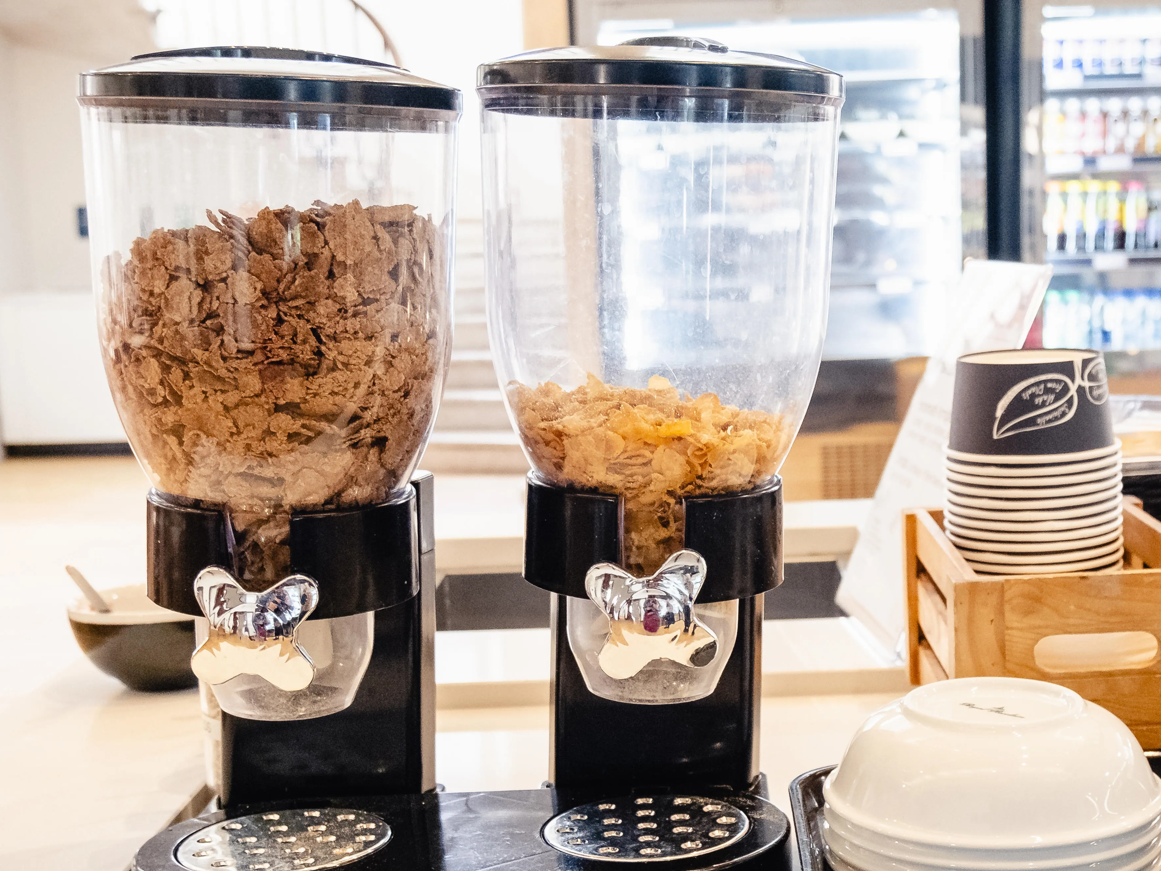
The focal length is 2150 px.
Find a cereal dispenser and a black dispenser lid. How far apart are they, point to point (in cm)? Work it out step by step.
Cereal dispenser: at (655, 402), depth ~ 102.9 cm
Black dispenser lid: at (262, 83), depth ~ 95.1 cm
Difference across the image ~ 21.7 cm
Depth difference = 102.9 - 95.1 = 7.8 cm
Total distance = sqrt(difference across the image**2 + depth difference**2) = sqrt(21.7**2 + 7.8**2) = 23.1 cm
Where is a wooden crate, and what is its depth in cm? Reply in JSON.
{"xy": [1090, 605], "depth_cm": 117.3}
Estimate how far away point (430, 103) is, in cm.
99.7
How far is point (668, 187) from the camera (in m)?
1.031
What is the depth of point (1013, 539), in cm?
125.3
